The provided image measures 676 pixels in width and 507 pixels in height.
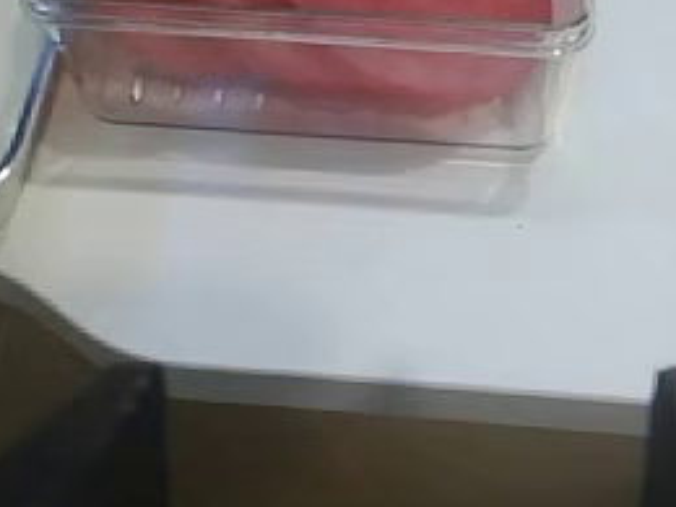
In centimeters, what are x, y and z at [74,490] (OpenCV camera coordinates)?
(-1.9, 1.7, 9.4)

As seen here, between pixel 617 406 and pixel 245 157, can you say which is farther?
pixel 245 157

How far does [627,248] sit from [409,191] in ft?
0.19

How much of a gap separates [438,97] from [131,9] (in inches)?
2.98

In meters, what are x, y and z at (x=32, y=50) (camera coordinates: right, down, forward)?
(-0.083, -0.056, 0.351)

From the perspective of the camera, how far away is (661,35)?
34.8 cm

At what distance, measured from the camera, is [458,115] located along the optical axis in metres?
0.32

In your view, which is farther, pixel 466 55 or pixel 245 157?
pixel 245 157

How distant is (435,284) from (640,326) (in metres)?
0.05

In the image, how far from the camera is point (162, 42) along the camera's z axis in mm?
302

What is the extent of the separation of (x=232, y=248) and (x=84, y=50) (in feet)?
0.20

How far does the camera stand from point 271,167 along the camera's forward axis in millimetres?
328

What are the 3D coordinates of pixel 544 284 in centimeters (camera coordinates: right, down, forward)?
(5.0, 0.8, 30.7)

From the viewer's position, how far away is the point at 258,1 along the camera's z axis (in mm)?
311

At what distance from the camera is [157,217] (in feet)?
1.05

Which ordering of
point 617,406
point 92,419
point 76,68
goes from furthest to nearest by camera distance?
point 76,68
point 617,406
point 92,419

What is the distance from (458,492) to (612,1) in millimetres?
813

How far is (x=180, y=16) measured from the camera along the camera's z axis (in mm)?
294

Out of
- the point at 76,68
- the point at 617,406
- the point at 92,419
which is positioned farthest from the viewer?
the point at 76,68

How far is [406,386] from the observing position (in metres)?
0.29

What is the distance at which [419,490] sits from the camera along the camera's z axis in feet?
3.68
